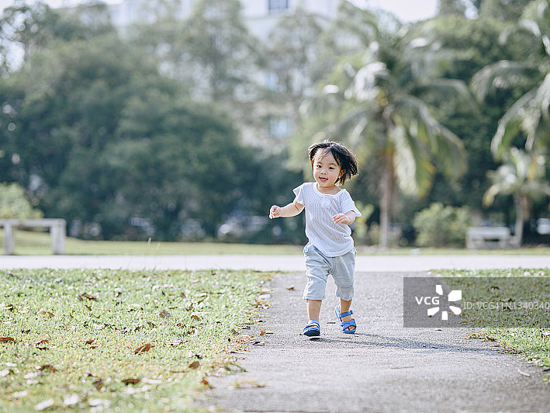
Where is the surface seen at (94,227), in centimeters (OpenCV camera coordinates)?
(-867, 102, 3270)

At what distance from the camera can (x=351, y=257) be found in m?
5.65

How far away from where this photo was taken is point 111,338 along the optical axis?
539cm

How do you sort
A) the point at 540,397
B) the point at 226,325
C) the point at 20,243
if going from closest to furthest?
the point at 540,397, the point at 226,325, the point at 20,243

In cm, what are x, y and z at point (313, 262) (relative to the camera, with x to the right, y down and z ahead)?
(31, 46, 561)

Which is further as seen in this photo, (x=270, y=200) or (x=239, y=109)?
(x=239, y=109)

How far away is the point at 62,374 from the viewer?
162 inches

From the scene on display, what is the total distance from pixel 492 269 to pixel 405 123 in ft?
40.0

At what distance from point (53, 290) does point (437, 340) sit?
446 cm

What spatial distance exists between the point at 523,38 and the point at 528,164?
5.52 meters

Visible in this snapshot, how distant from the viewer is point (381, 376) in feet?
13.8

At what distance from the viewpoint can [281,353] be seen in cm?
490

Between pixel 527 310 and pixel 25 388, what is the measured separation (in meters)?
4.89

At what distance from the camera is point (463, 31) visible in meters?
29.0

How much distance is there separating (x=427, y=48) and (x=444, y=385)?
18990mm

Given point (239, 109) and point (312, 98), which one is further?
point (239, 109)

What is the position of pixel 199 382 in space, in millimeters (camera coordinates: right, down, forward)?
(-433, 1010, 3928)

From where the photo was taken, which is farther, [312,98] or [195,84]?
[195,84]

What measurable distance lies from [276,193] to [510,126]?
1517cm

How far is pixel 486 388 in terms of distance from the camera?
3973 mm

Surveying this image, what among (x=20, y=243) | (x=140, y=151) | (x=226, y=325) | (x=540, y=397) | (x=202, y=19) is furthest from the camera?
(x=202, y=19)

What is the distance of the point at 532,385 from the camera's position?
4.06 m

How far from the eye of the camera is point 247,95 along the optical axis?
40764 millimetres
